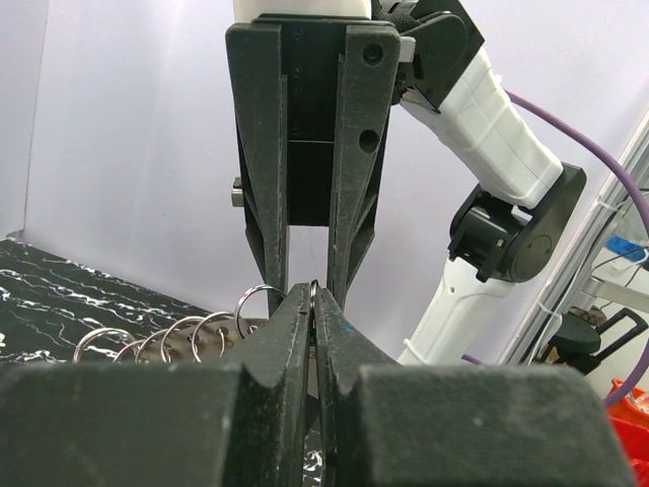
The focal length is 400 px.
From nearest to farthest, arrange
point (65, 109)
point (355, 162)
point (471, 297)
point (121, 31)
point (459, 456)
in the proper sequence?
point (459, 456)
point (355, 162)
point (471, 297)
point (121, 31)
point (65, 109)

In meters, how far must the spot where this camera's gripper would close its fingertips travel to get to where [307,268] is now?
0.631

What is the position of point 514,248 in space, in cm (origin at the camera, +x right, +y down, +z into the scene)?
(19.8, 0.1, 39.5)

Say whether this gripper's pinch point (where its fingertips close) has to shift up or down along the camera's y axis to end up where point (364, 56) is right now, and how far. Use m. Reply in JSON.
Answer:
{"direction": "up", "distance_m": 0.093}

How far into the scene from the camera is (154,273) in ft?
2.695

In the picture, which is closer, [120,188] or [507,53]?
[507,53]

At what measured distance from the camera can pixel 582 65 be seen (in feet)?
2.029

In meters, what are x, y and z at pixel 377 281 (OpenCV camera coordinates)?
(0.119, 0.068, 0.781)

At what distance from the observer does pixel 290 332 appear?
0.098m

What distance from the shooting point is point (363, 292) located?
2.599 ft

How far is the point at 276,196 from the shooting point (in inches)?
6.58

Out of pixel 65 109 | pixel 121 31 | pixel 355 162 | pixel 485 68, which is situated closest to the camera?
pixel 355 162

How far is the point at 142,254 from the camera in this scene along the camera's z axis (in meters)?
0.813

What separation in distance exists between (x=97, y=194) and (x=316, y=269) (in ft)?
1.522

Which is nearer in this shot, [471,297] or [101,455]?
[101,455]

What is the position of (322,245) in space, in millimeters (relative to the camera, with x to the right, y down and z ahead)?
(11, -3, 759)

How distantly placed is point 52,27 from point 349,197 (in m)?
0.822

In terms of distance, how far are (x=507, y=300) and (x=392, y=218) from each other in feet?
0.922

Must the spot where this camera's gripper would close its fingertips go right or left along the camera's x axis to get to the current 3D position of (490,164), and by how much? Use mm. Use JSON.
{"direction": "right", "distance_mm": 156}

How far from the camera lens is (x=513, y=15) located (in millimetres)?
607

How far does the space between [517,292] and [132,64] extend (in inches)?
32.83

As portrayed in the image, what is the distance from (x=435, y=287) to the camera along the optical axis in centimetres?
77.0

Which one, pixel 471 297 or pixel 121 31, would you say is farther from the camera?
pixel 121 31

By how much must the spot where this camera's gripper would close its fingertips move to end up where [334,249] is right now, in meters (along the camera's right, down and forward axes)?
(0.009, -0.017, 0.023)

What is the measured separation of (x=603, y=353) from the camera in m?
1.617

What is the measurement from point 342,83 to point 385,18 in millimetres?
133

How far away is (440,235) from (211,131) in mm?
463
